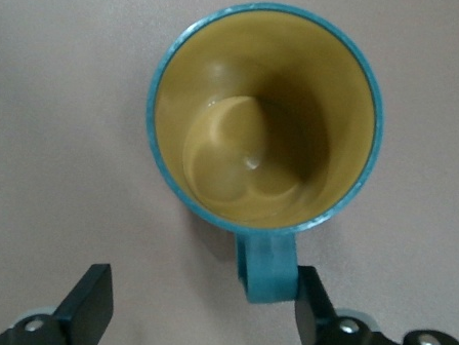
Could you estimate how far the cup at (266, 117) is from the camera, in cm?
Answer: about 22.8 centimetres
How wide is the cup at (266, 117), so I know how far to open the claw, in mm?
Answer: about 80 millimetres
